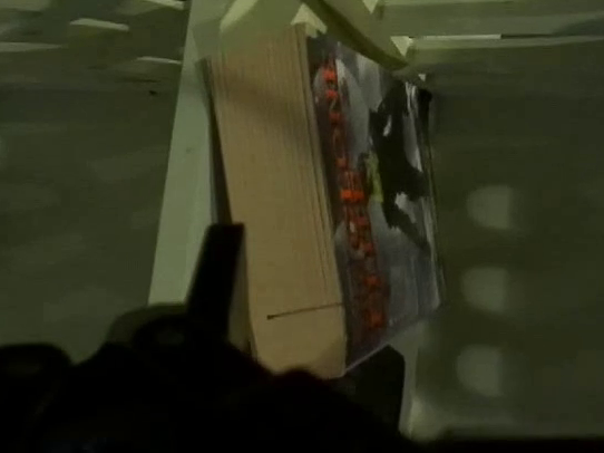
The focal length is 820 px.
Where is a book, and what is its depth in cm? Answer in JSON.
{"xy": [323, 137], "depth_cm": 25.2}
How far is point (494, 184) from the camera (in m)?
0.444
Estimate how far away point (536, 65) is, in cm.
39.1
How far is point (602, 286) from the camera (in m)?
0.416
